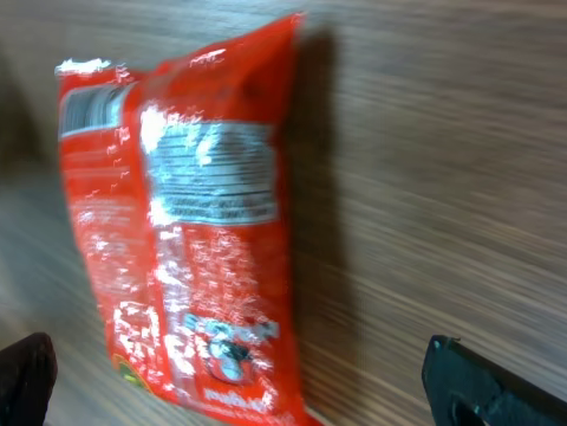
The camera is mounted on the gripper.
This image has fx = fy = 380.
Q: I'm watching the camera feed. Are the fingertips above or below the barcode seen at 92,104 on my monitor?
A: below
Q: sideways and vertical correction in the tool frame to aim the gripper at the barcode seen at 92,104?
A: left: 54 millimeters / up: 49 millimeters
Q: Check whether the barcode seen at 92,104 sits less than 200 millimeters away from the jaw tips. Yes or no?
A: yes
